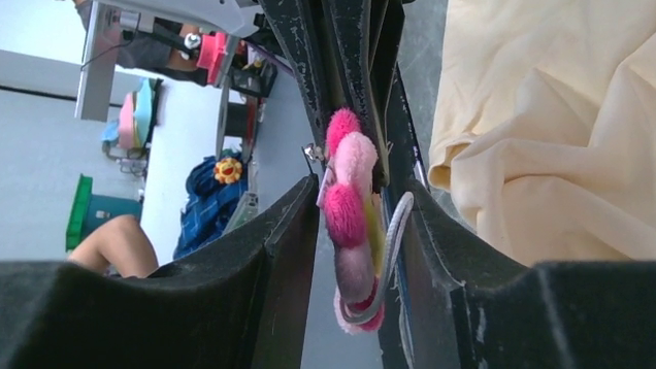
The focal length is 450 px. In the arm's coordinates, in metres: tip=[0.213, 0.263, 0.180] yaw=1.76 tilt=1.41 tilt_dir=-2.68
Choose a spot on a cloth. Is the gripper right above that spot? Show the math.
Cloth: at (620, 134)
Spot straight below the gripper: (592, 220)
Error right in the picture ≈ 0.012 m
Error up in the picture ≈ 0.041 m
Picture right, in the arm's axes = (cos(yaw), sin(yaw)) = (cos(1.76), sin(1.76)) = (-0.188, 0.982)
Picture up, in the arm's axes = (-sin(yaw), cos(yaw)) = (-0.982, -0.188)
Move = error right · picture right + error up · picture up = 0.012 · (-0.188, 0.982) + 0.041 · (-0.982, -0.188) = (-0.043, 0.004) m
New position = tip + move = (0.213, 0.263) + (-0.043, 0.004) = (0.170, 0.267) m
Length of the move = √((-0.043)² + 0.004²) = 0.043 m
Lined up (within 0.02 m)? 0.043 ≥ 0.02, so no
